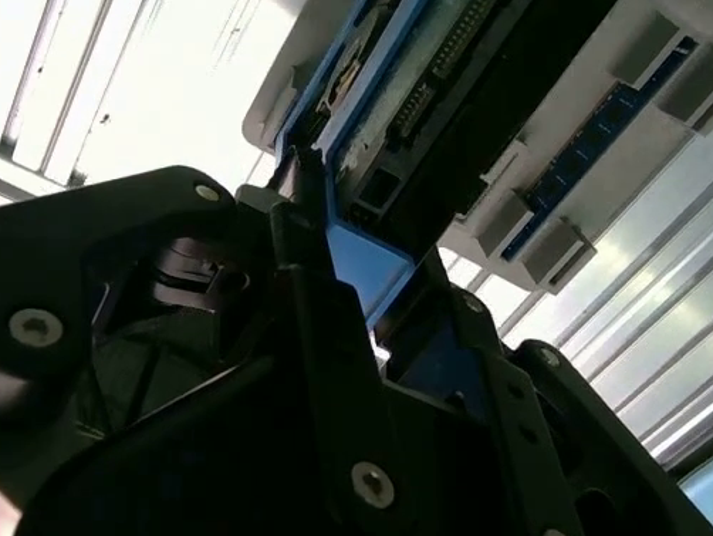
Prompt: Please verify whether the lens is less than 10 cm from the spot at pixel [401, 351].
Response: No.

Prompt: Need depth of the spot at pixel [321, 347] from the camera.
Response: About 8.0 cm.

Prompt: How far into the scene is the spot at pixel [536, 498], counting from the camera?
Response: About 7.6 cm.

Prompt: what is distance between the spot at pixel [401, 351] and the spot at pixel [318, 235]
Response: About 3.4 cm.

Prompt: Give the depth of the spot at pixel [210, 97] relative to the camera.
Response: About 28.5 cm.

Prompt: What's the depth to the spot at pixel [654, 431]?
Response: About 43.9 cm.

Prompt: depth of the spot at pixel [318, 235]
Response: About 11.4 cm.

